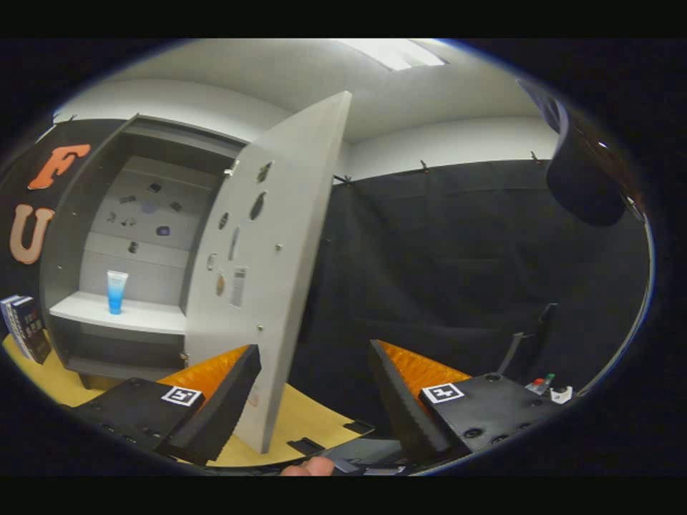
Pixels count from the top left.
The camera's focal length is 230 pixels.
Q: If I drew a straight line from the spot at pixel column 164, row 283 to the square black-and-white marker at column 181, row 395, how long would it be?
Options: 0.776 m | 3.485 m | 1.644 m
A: 0.776 m
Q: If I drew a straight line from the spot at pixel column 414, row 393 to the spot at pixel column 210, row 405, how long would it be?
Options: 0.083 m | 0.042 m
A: 0.083 m
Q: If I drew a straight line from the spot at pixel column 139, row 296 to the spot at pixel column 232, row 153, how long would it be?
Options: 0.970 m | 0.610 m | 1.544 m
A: 0.610 m
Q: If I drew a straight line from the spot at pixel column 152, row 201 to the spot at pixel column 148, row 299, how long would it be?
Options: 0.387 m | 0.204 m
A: 0.387 m
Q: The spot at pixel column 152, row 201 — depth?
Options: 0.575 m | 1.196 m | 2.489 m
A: 0.575 m
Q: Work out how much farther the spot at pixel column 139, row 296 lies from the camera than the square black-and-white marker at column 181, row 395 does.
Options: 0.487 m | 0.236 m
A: 0.487 m
